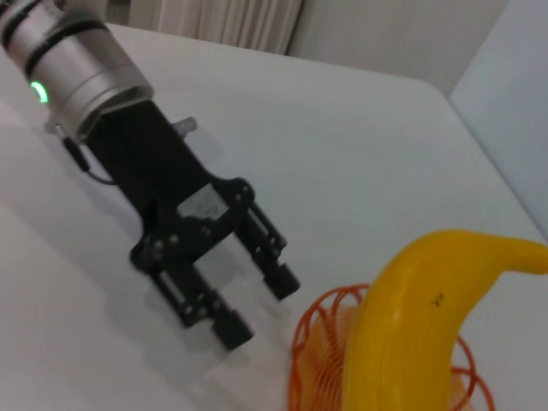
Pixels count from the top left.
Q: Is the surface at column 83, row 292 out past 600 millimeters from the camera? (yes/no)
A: No.
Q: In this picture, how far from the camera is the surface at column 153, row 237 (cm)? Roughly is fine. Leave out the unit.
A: 27
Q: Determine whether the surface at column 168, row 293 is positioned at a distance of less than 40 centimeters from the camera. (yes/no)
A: Yes.
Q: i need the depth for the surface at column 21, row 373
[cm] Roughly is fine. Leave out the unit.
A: 28
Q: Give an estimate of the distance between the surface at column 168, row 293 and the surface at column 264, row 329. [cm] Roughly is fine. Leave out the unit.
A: 9
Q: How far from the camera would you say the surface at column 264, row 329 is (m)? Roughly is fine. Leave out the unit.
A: 0.34
